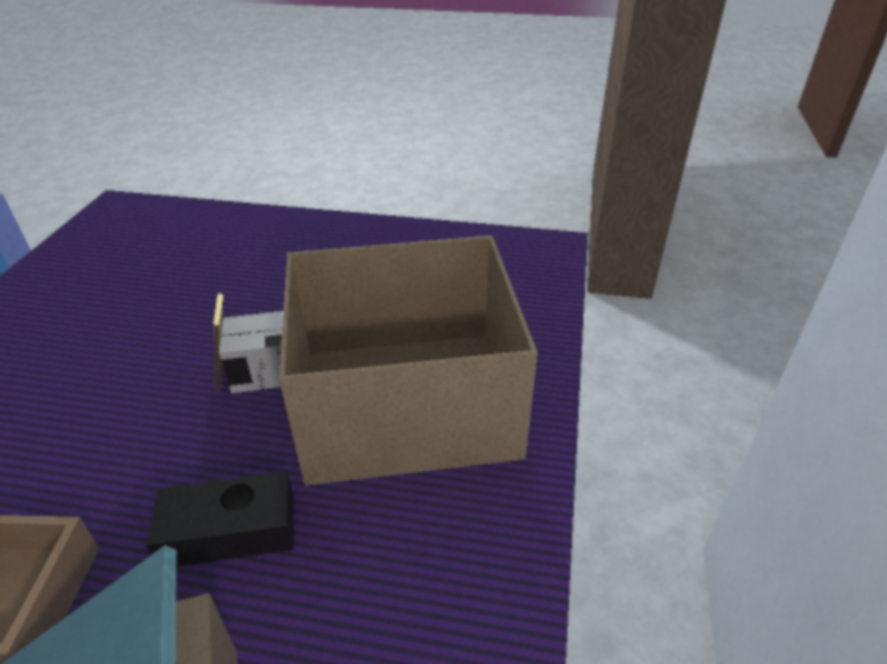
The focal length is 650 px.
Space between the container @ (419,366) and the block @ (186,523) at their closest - 14mm
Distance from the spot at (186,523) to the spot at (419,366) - 226mm
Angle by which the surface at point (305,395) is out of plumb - 0°
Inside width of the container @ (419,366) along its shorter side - 177mm
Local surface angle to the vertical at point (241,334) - 90°
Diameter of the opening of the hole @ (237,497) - 28mm
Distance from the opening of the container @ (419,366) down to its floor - 130mm
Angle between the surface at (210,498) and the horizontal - 1°
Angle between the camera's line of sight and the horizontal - 39°
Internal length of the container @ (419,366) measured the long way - 199mm
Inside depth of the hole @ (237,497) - 11mm
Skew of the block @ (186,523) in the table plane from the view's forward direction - 81°
